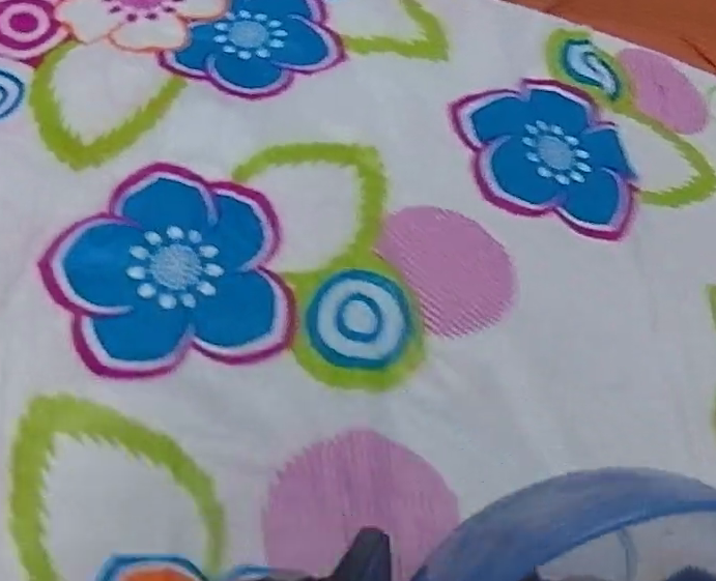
(1) How much farther from the viewer is the spot at (459, 45) than the spot at (343, 481)? Roughly is fine.
Solution: I'd say 11cm.
(2) Is the spot at (129, 533) less than 14cm away from where the picture was taken? (Y/N)
Solution: N
(3) For this image, determine the depth of the spot at (627, 187). Roughly is fine.
Solution: About 32cm from the camera.
(4) What distance is the spot at (654, 68) from the camera at? Roughly is fine.
Solution: I'd say 37cm.
(5) How far is the spot at (343, 481) located from the spot at (84, 237)? Roughly is fine.
Solution: 11cm or so.
